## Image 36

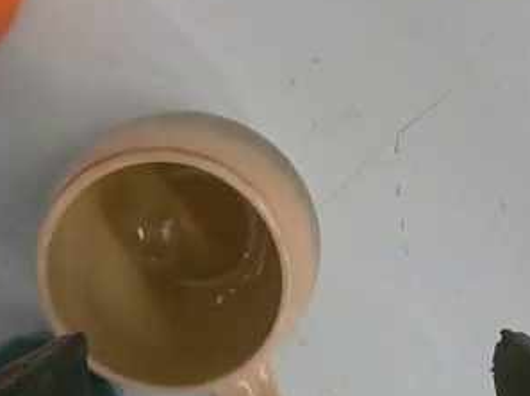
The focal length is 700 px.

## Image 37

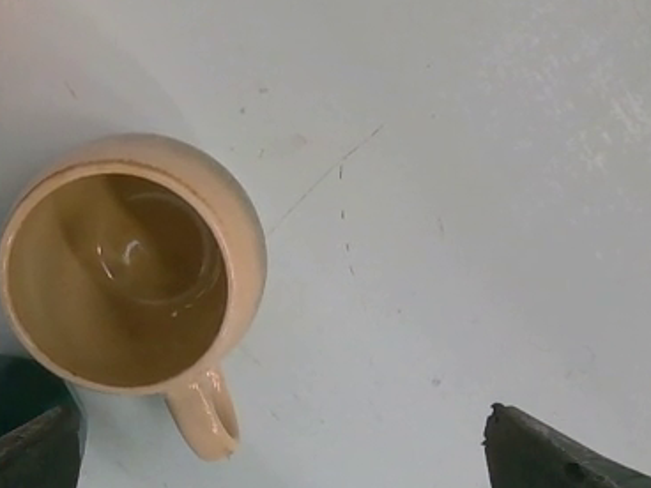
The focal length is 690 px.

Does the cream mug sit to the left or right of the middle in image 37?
left
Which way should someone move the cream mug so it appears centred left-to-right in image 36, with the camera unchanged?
right
